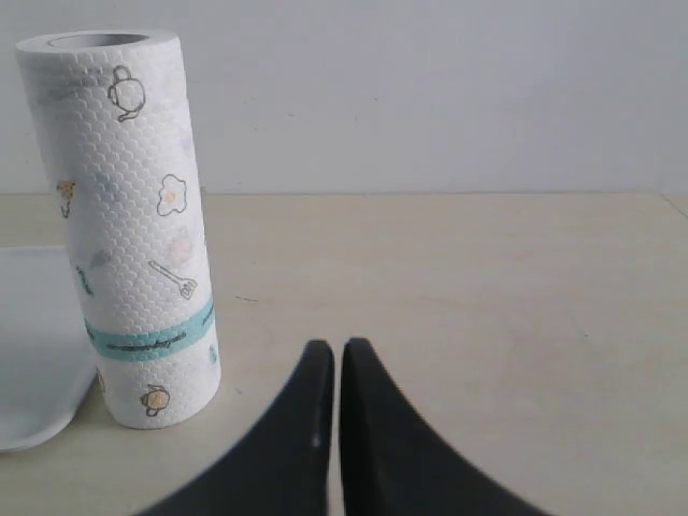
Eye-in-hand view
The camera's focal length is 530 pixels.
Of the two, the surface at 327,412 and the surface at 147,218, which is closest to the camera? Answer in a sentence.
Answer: The surface at 327,412 is nearer the lens.
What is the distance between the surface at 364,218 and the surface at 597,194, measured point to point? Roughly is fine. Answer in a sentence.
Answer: They're about 310 mm apart.
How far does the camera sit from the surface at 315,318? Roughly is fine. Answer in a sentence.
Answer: It's 472 mm away.
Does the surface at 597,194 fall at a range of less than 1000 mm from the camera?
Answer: Yes
